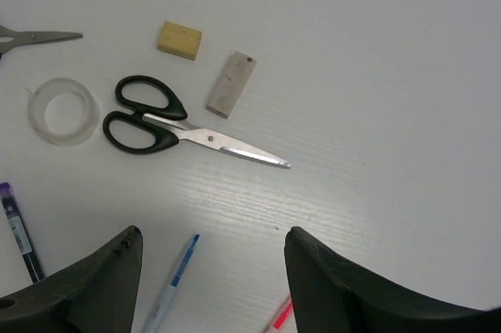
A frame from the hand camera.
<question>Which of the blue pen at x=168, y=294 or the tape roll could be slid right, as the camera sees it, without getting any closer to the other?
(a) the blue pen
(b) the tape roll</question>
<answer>a</answer>
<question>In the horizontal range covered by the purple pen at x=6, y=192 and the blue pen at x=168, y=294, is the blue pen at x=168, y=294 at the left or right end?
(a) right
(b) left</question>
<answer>a</answer>
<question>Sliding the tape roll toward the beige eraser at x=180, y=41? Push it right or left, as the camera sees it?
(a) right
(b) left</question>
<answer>a</answer>
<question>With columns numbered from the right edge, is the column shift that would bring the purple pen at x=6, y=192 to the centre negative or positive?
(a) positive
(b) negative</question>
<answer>b</answer>
